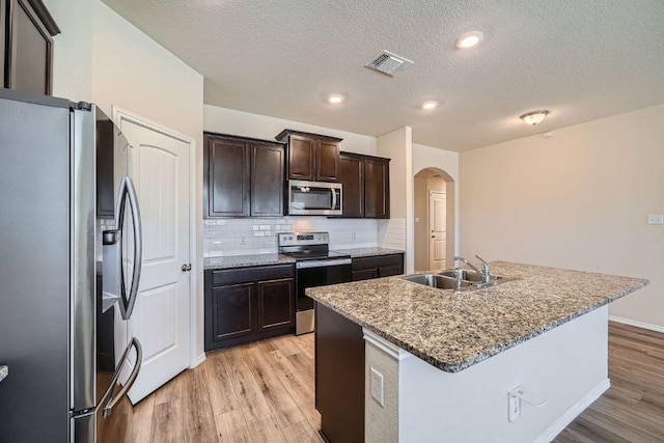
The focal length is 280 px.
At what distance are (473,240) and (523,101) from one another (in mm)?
2795

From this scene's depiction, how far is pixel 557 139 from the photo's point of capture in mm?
4055

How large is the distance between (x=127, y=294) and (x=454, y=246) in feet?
17.6

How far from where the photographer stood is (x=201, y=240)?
2611 mm

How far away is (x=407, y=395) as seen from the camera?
1.05m

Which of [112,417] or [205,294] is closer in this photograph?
[112,417]

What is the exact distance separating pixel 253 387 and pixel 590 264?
4384mm

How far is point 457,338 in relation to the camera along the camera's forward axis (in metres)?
0.98

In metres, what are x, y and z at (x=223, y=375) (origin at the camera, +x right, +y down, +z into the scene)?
(-0.91, 1.29, 2.38)

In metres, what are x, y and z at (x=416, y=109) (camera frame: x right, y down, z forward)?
(1.01, -1.33, 3.36)

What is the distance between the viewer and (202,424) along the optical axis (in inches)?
71.1

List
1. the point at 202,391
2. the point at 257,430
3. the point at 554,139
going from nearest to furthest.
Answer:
the point at 257,430
the point at 202,391
the point at 554,139

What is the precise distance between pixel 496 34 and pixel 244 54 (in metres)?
1.88

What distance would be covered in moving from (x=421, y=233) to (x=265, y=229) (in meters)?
4.47

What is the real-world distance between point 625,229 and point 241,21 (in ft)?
15.4

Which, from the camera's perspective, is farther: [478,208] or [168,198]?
[478,208]

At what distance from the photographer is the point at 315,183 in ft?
11.8

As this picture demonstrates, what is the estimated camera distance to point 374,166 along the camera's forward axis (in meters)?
4.21

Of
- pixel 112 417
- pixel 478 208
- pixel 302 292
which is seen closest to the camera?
pixel 112 417

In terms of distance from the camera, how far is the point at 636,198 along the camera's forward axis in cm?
336

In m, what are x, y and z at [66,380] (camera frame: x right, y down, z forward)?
(-0.84, 0.50, 0.90)

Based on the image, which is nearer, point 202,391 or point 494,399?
point 494,399

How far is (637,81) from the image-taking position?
2648 millimetres
